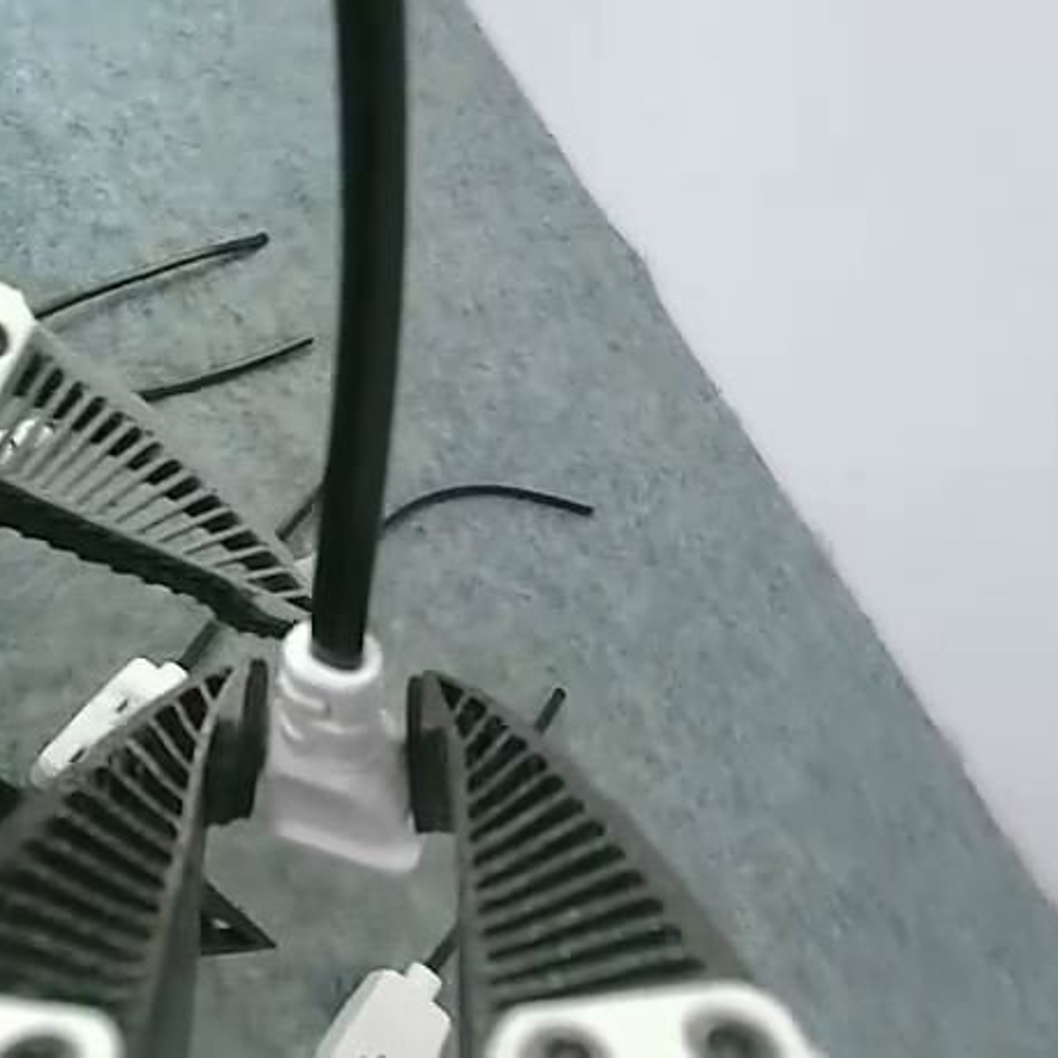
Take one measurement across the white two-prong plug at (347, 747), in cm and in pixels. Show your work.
Real span: about 1.6 cm
Endpoints: (268, 736), (403, 756)
Span in the image = sqrt((403 - 268)^2 + (756 - 736)^2) = 136 px
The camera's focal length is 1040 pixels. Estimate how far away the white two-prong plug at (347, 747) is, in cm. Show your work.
Depth = focal length * real span / span in the image = 1040 * 1.6 / 136 = 12.2 cm
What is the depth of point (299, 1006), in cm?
33.0
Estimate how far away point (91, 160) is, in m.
0.463
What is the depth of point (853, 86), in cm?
48.3
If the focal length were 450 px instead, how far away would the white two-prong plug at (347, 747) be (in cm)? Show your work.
Depth = focal length * real span / span in the image = 450 * 1.6 / 136 = 5.3 cm
